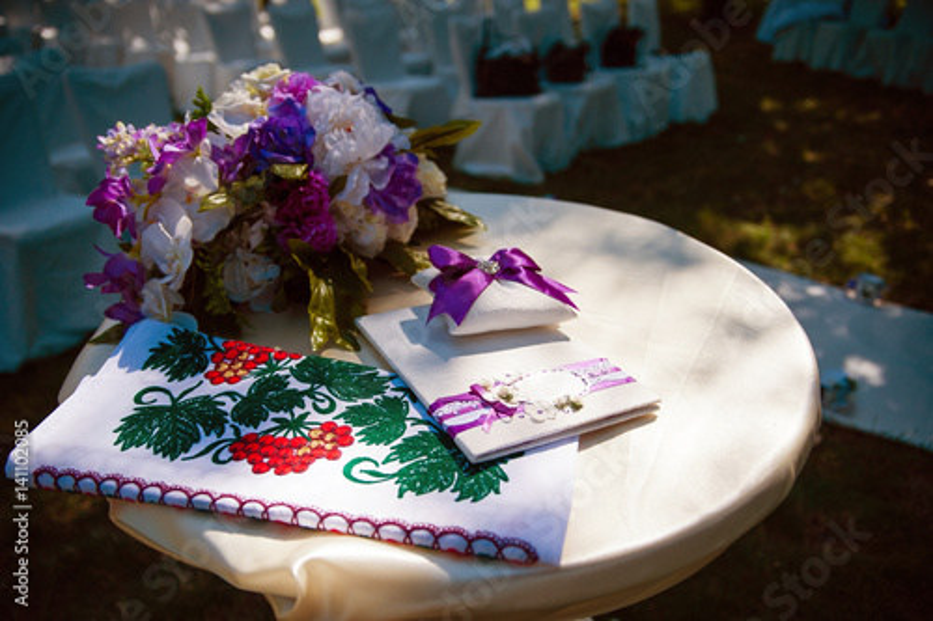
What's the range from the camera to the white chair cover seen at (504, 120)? 343.8 centimetres
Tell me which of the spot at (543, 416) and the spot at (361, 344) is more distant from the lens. the spot at (361, 344)
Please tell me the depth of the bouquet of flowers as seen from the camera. 105.1 centimetres
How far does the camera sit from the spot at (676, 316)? 105.4 centimetres
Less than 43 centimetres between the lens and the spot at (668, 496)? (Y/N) N
